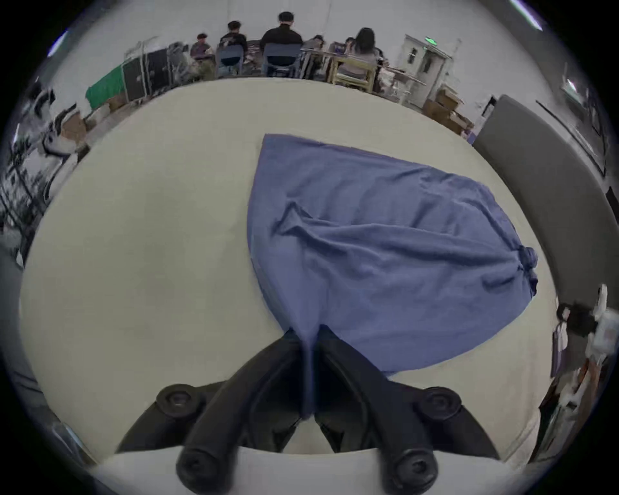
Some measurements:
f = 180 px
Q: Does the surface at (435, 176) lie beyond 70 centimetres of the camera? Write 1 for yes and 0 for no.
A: 0
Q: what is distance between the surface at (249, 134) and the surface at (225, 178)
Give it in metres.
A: Around 0.148 metres, point to point.
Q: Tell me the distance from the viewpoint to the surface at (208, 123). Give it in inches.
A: About 13.3 inches from the camera.
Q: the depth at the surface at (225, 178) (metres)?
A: Roughly 0.240 metres.
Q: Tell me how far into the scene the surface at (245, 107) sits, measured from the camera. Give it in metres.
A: The depth is 0.404 metres.
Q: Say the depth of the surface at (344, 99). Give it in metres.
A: I'd estimate 0.574 metres.
